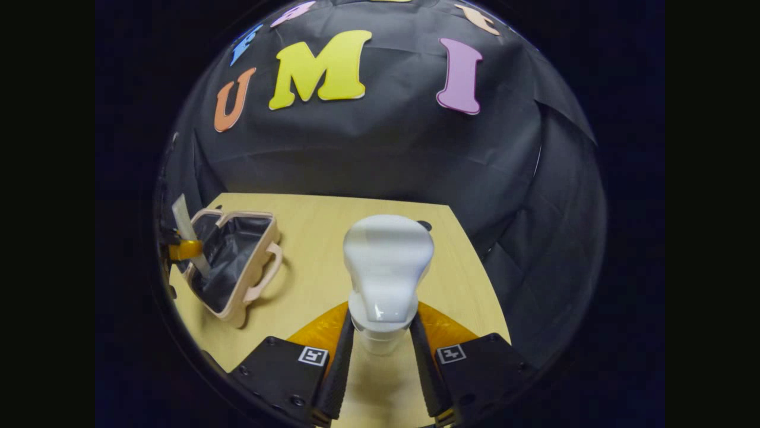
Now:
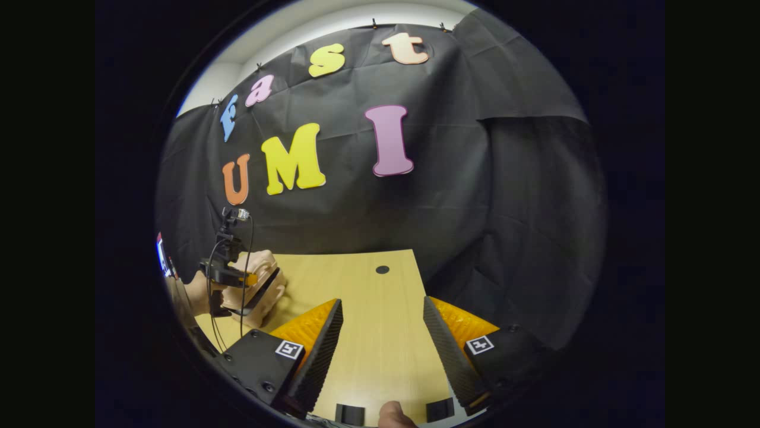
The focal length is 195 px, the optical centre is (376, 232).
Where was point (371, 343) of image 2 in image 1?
hidden
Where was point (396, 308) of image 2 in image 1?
[451, 269]
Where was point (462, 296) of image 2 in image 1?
hidden
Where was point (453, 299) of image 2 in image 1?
hidden
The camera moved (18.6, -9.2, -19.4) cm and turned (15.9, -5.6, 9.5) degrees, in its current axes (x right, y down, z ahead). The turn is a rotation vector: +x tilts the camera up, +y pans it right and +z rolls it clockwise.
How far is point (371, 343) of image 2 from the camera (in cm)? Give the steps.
Same point in image 1: hidden, so can't triangulate
Estimated depth ≈ 45.1 cm
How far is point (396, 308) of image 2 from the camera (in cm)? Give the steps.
Same point in image 1: (451, 269)
Lens distortion: too large to triangulate
Estimated depth ≈ 58.0 cm
